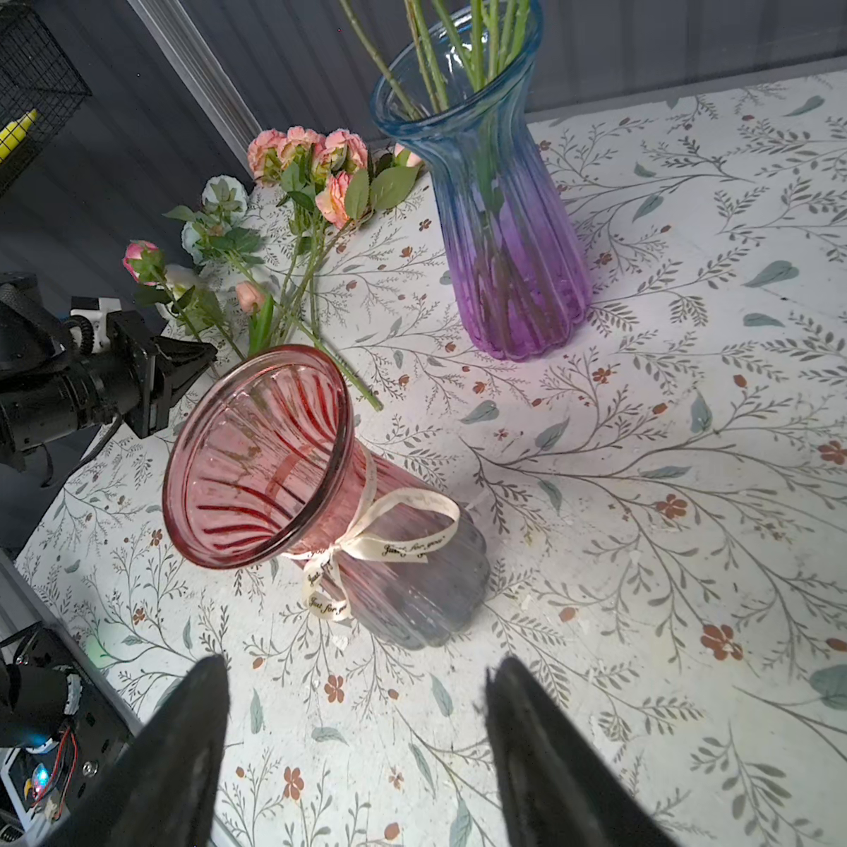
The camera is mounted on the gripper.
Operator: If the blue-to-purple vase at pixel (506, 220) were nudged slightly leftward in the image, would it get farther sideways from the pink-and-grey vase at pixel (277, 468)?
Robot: no
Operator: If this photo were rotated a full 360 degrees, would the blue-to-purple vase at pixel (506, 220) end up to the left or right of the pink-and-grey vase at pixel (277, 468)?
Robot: right
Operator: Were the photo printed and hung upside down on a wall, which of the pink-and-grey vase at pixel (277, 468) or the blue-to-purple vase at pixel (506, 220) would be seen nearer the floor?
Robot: the blue-to-purple vase
